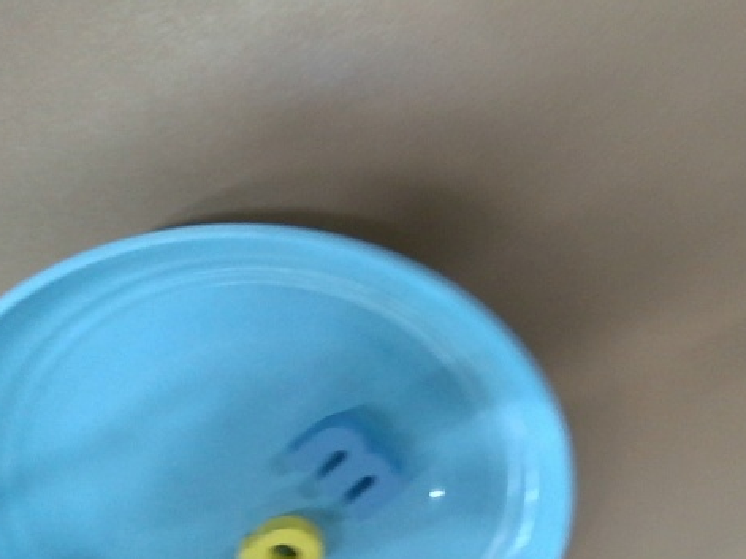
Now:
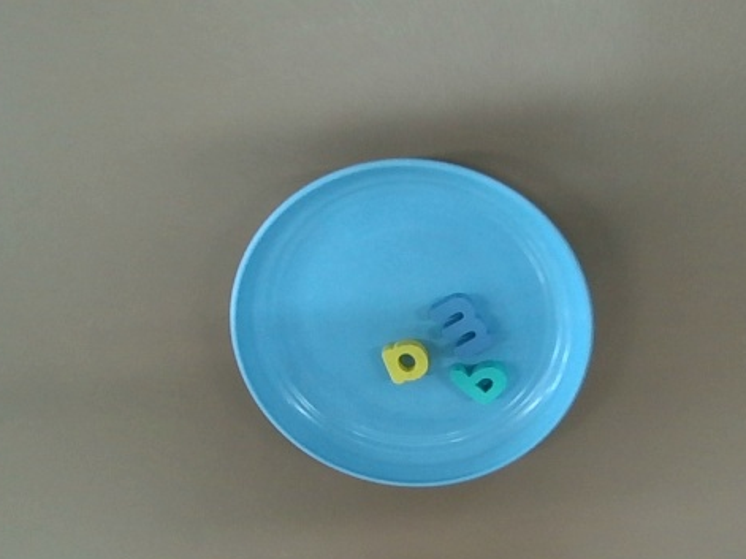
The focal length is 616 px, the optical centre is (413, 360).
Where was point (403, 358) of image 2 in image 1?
[276, 552]
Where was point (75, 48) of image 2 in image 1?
out of view
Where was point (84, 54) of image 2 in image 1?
out of view
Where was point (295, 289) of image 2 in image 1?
[52, 511]
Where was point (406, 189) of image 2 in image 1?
[150, 295]
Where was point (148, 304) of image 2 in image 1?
out of view
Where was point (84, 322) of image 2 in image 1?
out of view
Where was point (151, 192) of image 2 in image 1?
out of view
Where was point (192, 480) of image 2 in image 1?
out of view
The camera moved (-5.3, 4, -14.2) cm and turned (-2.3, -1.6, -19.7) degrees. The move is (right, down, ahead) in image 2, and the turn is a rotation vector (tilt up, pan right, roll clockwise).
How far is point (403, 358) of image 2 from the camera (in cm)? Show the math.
Same point in image 1: (276, 552)
Lens distortion: small
Corrected for the turn = (276, 552) rotated by (2.3, 1.6, 19.7) degrees = (243, 471)
Disparity in x = 243 - 403 = -160 px
Pixels from centre = 243 - 413 = -170 px
Depth = (focal length * move right - pixels from centre * move ahead) / disparity = (616 * (-5.3) - (-170) * (-14.2)) / (-160) = (-3264.8 - 2414) / (-160) = -5678.8 / (-160) = 35.5 cm
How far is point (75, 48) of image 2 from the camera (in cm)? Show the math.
Same point in image 1: out of view, so can't triangulate
Estimated depth ~ 29.8 cm
